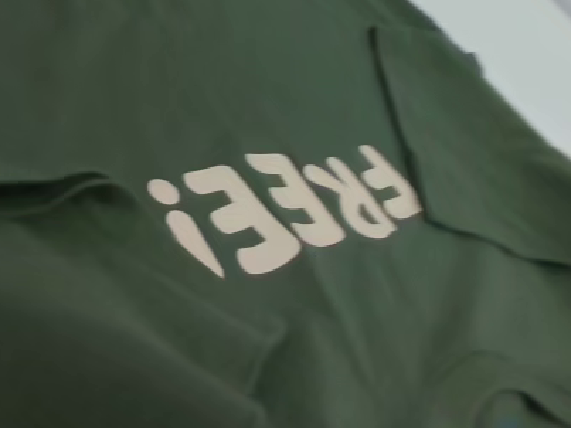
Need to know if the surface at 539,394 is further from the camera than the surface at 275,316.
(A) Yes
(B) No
A

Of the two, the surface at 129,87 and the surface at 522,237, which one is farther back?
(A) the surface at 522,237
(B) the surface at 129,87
A

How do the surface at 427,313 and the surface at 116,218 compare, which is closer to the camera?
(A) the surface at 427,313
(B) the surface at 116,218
B

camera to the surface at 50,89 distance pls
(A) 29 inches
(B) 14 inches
B

